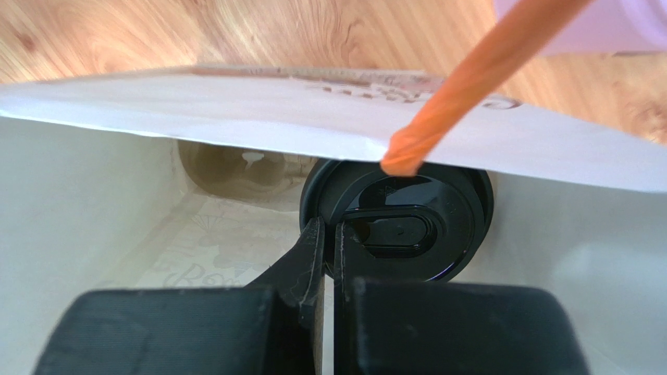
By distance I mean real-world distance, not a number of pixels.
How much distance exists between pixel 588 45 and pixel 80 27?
0.41m

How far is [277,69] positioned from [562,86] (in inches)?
10.16

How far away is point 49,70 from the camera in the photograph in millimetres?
318

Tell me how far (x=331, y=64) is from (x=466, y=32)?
119 mm

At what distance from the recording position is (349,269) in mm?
88

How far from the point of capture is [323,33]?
11.62 inches

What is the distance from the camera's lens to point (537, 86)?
0.989 ft

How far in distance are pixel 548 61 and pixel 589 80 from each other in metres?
0.04

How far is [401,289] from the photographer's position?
0.03 m

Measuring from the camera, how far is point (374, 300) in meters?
0.03

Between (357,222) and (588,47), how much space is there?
20.8 cm

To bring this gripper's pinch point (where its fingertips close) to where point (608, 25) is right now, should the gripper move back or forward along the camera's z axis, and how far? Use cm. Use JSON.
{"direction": "forward", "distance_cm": 3.1}

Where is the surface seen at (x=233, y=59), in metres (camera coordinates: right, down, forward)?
(-0.088, -0.116, 0.307)

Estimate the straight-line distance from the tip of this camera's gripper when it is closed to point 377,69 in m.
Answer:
0.20

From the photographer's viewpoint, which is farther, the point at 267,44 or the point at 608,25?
the point at 267,44

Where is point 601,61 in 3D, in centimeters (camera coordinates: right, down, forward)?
(23.9, -11.0, 29.2)

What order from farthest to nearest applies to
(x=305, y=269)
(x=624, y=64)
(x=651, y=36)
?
(x=624, y=64) → (x=651, y=36) → (x=305, y=269)

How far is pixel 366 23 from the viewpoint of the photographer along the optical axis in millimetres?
291

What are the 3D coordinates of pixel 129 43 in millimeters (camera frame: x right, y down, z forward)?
(-184, -132, 306)

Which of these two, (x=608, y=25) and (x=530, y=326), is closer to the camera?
(x=530, y=326)

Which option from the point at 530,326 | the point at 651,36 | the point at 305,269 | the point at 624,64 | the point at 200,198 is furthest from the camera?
the point at 624,64

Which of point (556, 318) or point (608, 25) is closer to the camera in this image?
point (556, 318)

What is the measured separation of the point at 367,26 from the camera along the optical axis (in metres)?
0.29

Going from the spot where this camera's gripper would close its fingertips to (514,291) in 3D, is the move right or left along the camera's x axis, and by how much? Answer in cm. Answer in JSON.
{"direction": "right", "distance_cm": 2.0}

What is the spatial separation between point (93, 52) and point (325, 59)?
0.22 metres

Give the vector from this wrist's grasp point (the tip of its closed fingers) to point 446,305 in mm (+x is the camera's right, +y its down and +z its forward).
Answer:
(12, -5, -117)

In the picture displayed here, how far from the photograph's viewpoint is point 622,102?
0.993ft
